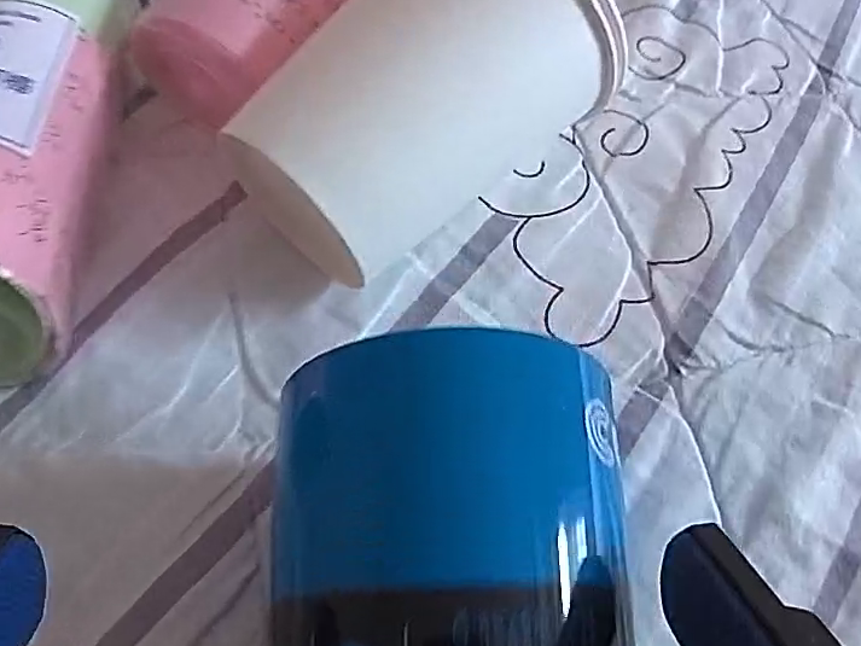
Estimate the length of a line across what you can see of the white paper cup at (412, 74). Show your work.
True size ≈ 5.7 cm
Edges: (344, 6), (506, 169)
Size in pixels = sqrt((506 - 344)^2 + (169 - 6)^2) = 230 px
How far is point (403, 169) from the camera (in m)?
0.17
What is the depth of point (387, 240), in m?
0.17
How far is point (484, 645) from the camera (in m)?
0.10
